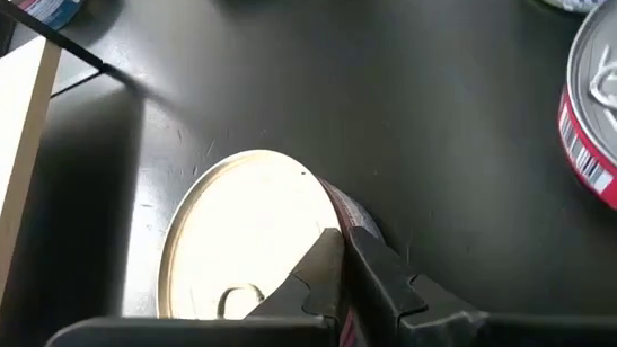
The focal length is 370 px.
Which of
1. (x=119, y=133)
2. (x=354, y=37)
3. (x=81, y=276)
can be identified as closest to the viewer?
(x=354, y=37)

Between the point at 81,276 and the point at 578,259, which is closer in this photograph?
the point at 578,259

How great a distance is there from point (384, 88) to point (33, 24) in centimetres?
25.1

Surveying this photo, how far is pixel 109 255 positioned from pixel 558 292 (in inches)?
9.13

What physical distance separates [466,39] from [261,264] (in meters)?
0.131

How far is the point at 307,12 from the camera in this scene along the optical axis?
213mm

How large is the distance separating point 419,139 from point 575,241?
0.068 m

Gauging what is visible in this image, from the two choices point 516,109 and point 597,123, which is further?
point 516,109

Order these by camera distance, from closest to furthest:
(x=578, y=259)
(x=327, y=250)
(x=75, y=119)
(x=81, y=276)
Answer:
(x=327, y=250), (x=578, y=259), (x=81, y=276), (x=75, y=119)

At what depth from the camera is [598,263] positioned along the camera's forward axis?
11.6 centimetres

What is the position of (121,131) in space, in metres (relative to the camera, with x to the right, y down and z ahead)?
(-0.133, -0.030, 0.262)

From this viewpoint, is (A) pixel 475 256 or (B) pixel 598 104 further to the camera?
(A) pixel 475 256

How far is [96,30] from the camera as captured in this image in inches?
12.91

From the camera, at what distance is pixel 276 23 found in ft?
0.730

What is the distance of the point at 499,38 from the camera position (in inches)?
6.12

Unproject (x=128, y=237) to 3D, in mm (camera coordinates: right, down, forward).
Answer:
(-110, 39, 222)

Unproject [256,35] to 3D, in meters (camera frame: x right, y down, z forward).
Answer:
(-0.032, -0.085, 0.227)

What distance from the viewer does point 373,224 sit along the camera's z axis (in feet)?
0.495

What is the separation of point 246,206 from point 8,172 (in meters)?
0.188

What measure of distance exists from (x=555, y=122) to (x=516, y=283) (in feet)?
0.203

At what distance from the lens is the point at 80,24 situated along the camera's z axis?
0.349 m

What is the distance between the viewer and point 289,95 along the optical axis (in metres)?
0.200

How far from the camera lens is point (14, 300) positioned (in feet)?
0.840
